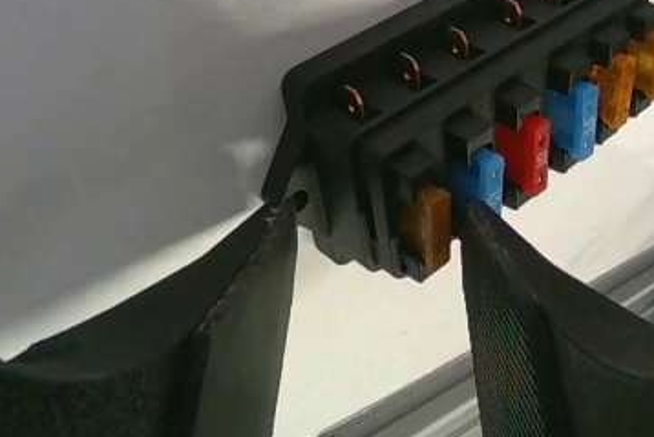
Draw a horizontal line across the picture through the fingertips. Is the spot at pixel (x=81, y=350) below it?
Yes.
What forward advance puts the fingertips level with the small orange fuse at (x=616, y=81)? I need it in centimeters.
The small orange fuse at (x=616, y=81) is 3.5cm ahead.
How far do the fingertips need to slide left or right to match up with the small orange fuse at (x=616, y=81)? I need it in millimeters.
63mm to the right, approximately.
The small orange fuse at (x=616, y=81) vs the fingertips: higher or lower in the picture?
In the picture, the small orange fuse at (x=616, y=81) appears higher than the fingertips.
